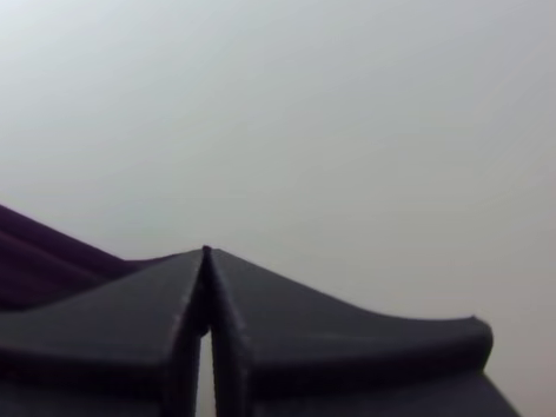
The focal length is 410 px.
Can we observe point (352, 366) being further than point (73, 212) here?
No

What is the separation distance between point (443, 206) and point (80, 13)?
58.6 centimetres

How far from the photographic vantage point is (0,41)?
48.7 centimetres

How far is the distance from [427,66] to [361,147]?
146 mm

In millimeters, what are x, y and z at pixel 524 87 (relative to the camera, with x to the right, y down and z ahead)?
(373, -159, 499)

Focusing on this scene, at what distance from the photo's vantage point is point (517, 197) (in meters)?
0.525

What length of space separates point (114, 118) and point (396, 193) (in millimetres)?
391

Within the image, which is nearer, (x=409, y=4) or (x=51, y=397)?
(x=51, y=397)

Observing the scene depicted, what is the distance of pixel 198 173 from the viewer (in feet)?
1.710

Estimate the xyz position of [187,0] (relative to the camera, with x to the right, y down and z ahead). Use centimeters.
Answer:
(-11.6, -28.1, 48.7)

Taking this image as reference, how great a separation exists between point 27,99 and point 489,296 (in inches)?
29.66

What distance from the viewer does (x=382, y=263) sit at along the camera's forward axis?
0.539 metres

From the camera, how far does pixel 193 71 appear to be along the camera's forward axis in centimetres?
49.8

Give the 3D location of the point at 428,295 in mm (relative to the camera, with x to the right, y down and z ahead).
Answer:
(217, 127, 546)

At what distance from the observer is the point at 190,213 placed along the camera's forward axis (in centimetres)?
52.9

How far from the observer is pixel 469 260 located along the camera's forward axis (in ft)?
1.766

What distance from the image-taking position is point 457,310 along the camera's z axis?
550mm

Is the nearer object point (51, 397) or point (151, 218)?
point (51, 397)

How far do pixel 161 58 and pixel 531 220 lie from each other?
0.589 metres

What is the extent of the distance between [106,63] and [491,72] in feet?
1.793

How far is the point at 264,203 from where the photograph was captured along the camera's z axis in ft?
1.732
